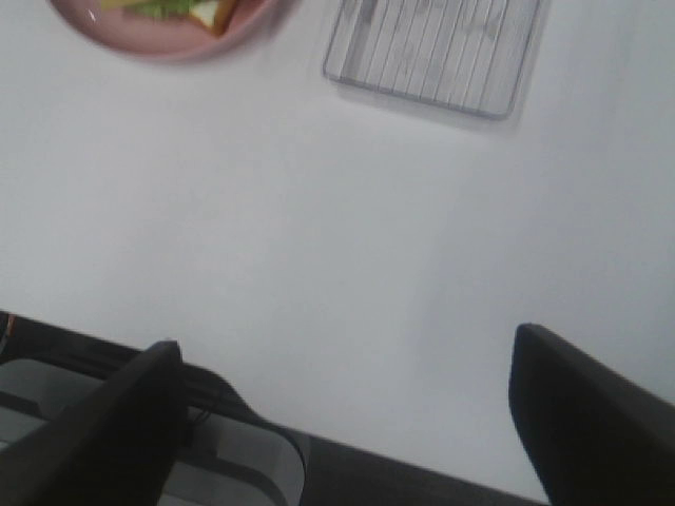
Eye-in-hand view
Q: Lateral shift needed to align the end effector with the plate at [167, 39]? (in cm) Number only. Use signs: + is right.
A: -12.4
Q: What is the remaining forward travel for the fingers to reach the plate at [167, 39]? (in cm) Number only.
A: 33.7
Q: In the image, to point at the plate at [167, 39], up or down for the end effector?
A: up
